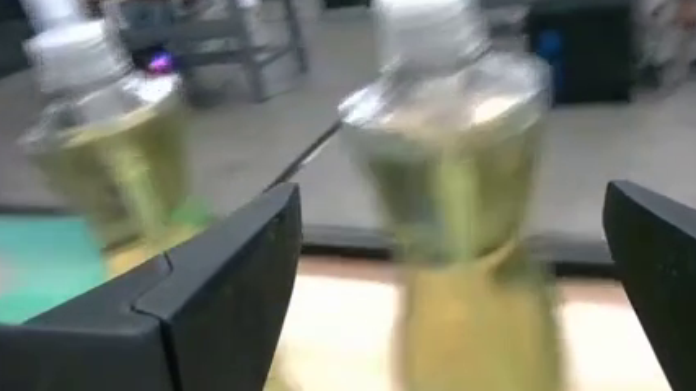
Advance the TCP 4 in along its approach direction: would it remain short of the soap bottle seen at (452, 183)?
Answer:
Nope
